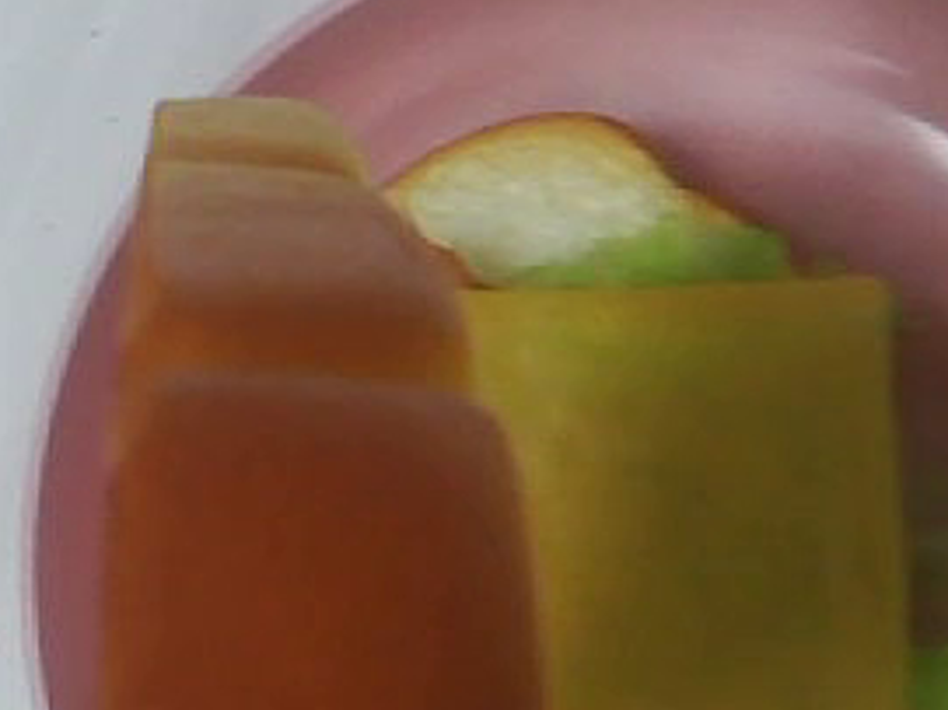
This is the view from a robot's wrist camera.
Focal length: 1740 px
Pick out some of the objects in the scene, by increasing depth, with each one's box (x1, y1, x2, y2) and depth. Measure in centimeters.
green lettuce leaf: [497, 213, 791, 287], 26.7 cm
bread slice: [388, 112, 787, 283], 27.7 cm

